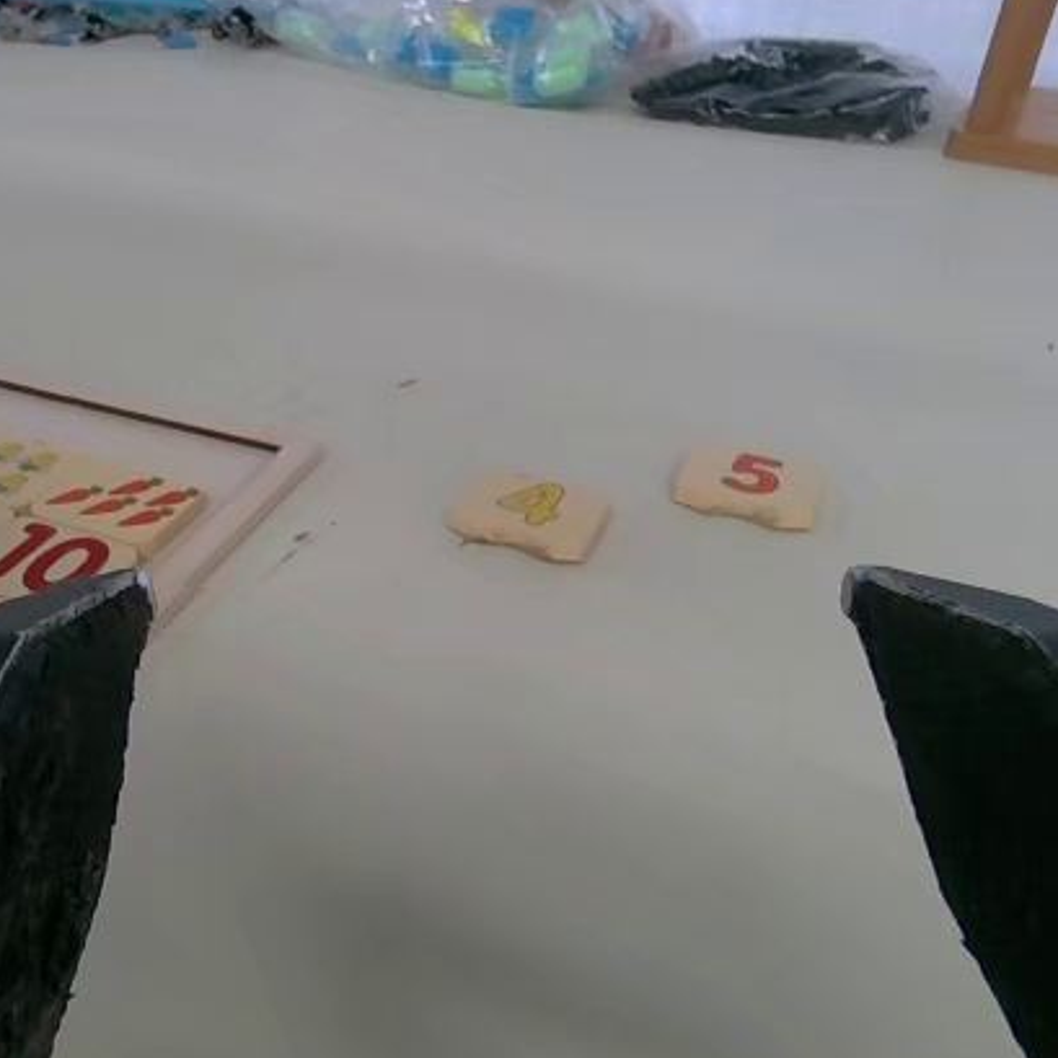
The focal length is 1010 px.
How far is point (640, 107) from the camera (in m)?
0.611
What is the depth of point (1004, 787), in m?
0.076
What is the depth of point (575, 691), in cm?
20.9
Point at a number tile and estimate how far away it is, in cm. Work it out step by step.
Pixel: (541, 518)
Edges: (461, 496), (601, 533)
Apparent size = sqrt((601 - 461)^2 + (533 - 496)^2) = 145 px
Real size ≈ 3.7 cm
Distance = focal length * real size / apparent size = 1010 * 3.7 / 145 = 25.8 cm
